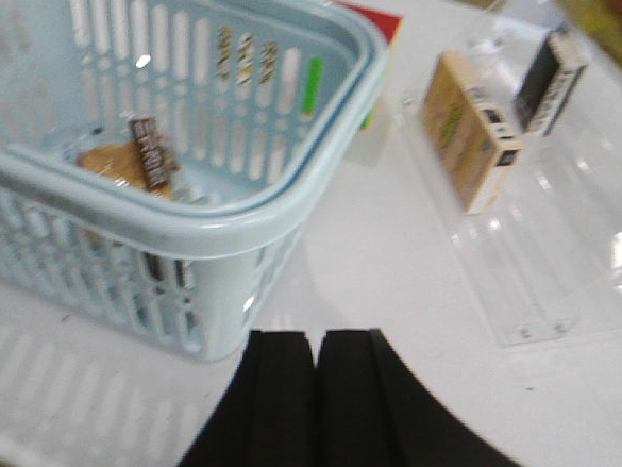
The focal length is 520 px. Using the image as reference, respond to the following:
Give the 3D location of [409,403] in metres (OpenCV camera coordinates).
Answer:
(0.016, 0.027, 0.085)

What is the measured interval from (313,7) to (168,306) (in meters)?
0.225

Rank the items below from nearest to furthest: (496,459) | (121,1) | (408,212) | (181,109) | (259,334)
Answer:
(496,459), (259,334), (121,1), (181,109), (408,212)

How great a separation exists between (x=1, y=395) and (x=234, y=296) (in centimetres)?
18.3

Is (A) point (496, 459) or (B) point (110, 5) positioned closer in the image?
(A) point (496, 459)

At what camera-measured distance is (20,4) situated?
40.9cm

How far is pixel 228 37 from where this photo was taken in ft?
1.315

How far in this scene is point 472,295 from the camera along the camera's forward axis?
457 mm

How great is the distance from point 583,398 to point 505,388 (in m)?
0.060

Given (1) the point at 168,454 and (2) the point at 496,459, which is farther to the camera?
(1) the point at 168,454

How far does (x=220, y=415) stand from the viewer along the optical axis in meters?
0.085

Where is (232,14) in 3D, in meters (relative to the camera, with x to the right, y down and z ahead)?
(-0.058, -0.160, 0.383)

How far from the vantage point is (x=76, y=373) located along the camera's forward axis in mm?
371

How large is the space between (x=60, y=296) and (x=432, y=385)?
0.920 feet

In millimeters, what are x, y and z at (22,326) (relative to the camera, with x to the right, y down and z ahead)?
(-214, 69, 391)

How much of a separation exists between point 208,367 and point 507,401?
0.732 ft

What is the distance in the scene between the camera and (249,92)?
41.8cm

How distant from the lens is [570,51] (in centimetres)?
44.2

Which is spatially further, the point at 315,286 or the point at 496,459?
the point at 315,286

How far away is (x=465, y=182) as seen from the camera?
0.511 metres

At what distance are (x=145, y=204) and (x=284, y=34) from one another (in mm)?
204

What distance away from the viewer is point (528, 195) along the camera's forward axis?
1.805 feet

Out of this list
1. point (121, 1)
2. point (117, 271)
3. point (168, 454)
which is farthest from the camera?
point (121, 1)
